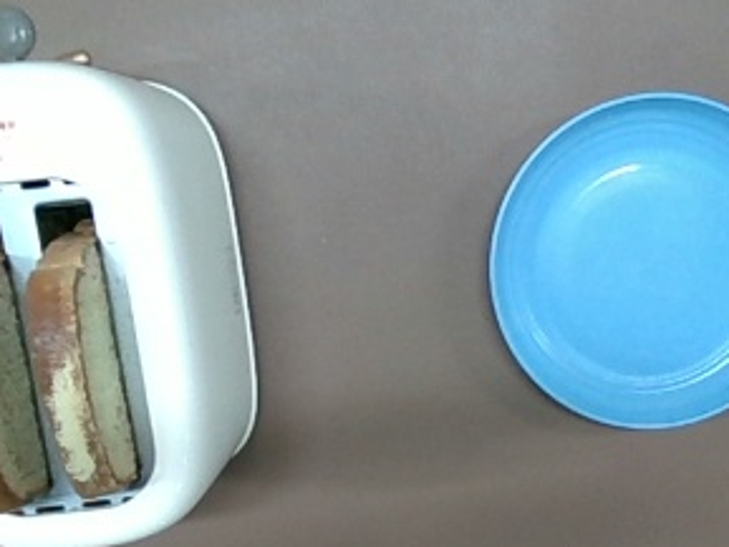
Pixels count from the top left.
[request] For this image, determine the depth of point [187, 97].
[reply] About 59.9 cm.
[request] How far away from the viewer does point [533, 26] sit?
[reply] About 58.6 cm.
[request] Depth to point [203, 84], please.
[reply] About 59.7 cm.
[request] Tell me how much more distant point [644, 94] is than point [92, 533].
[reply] About 10.5 cm.
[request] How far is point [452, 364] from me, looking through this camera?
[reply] About 60.5 cm.
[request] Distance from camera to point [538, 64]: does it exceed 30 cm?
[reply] Yep.
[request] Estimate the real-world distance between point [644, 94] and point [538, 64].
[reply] About 6.6 cm.
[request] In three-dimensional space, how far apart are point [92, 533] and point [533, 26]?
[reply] About 37.2 cm.
